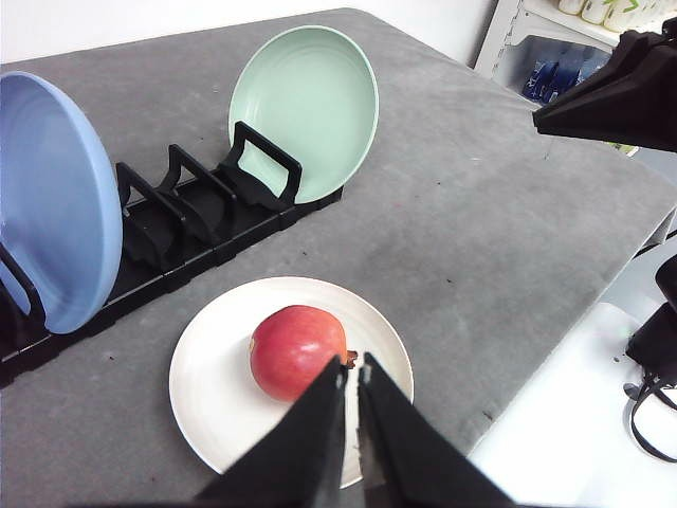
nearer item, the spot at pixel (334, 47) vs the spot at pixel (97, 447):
The spot at pixel (97, 447)
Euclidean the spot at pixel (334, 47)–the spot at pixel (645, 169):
606 mm
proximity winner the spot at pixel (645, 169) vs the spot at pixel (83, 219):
The spot at pixel (83, 219)
